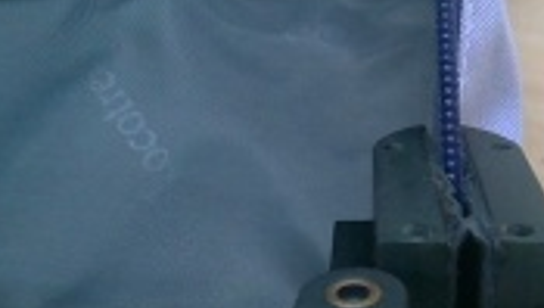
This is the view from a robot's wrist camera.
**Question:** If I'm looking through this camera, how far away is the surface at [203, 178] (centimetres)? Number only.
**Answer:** 16.5

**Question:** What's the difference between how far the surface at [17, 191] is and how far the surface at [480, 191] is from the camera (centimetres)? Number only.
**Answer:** 8.9

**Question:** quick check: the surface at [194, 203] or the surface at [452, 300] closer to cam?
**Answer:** surface at [452, 300]

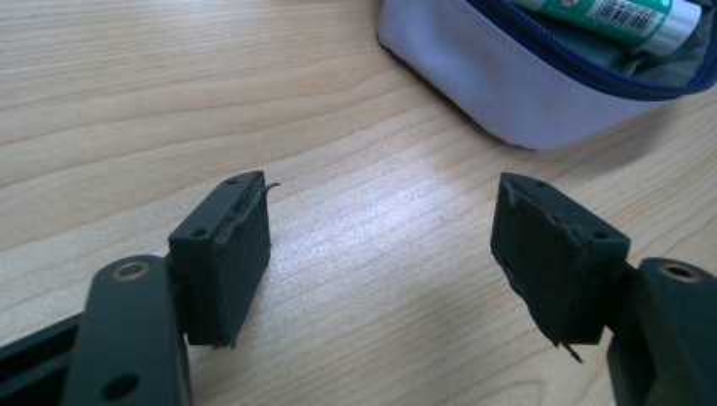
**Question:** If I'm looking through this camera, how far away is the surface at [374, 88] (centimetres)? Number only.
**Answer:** 15.3

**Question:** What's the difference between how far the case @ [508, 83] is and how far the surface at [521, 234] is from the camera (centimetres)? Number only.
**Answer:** 4.5

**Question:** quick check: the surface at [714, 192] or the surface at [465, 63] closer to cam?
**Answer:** surface at [465, 63]

